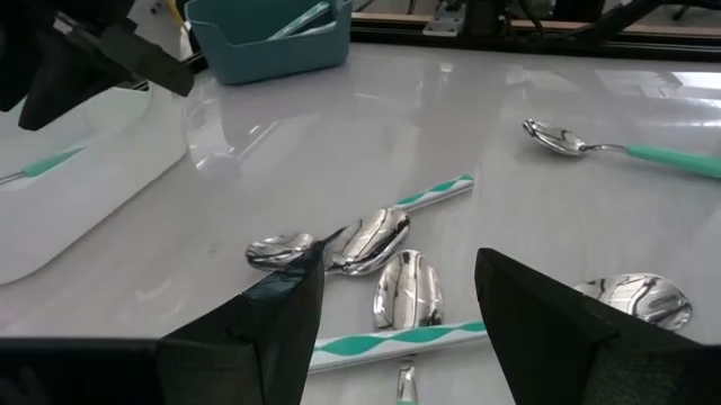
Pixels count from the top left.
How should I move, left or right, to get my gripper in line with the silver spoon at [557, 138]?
Right.

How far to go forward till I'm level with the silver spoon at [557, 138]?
0.216 metres.

